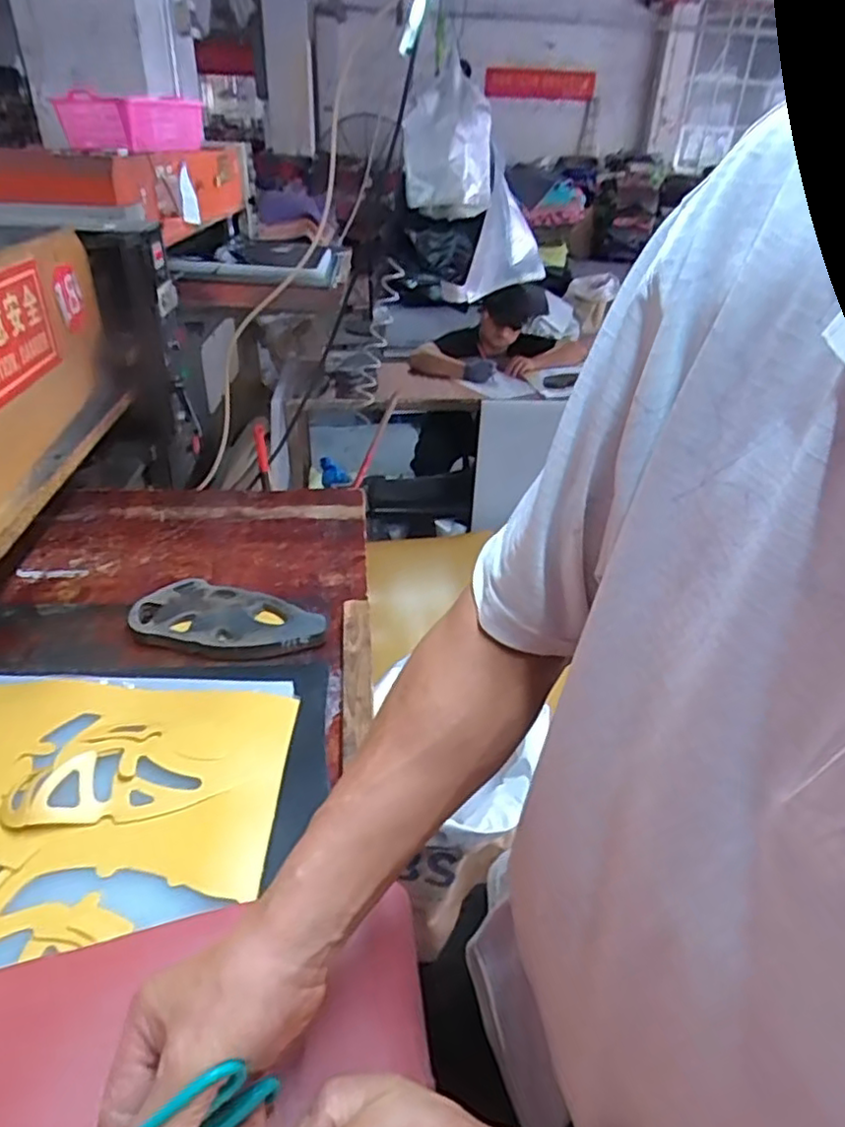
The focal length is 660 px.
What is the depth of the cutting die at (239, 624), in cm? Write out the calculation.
Endpoints: (135, 602), (322, 643)
Real span ≈ 23.1 cm
Apparent span = sqrt((322 - 135)^2 + (643 - 602)^2) = 191 px
Depth = focal length * real span / apparent span = 660 * 23.1 / 191 = 79.8 cm
